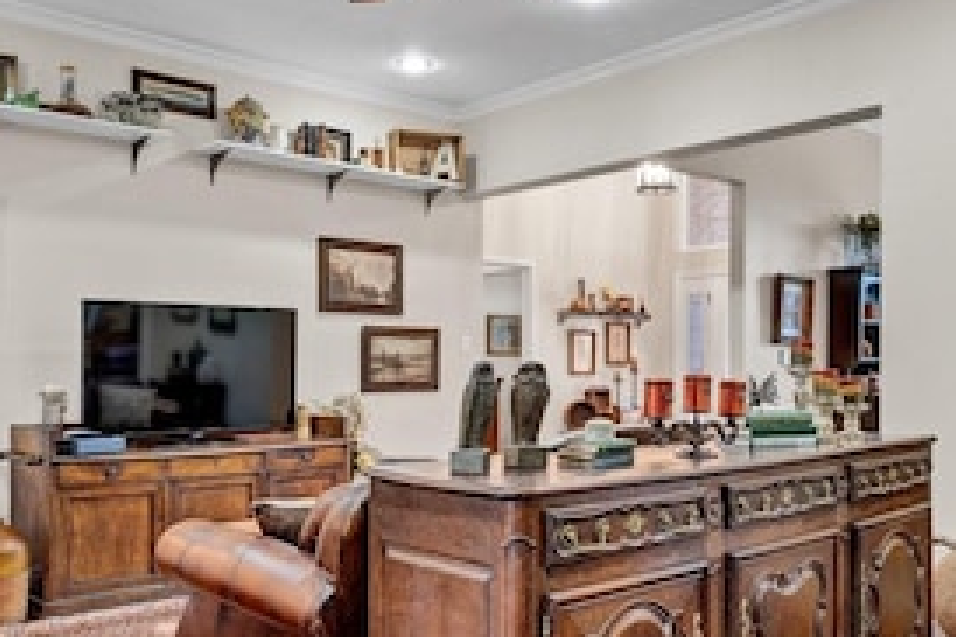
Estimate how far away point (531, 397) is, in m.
2.320
